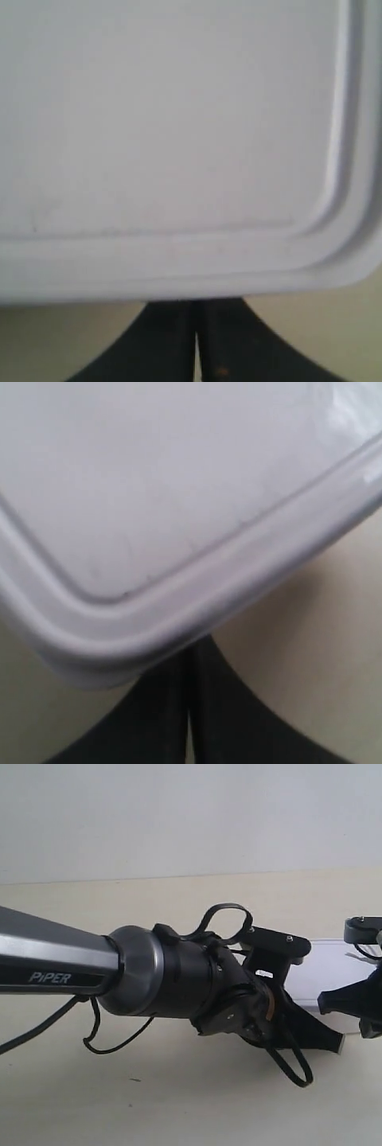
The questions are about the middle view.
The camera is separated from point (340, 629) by 16.6 cm.
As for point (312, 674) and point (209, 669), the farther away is point (312, 674).
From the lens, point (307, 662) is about 16.1 cm away.
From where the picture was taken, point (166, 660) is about 9.4 cm away.
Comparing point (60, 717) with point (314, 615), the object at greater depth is point (314, 615).
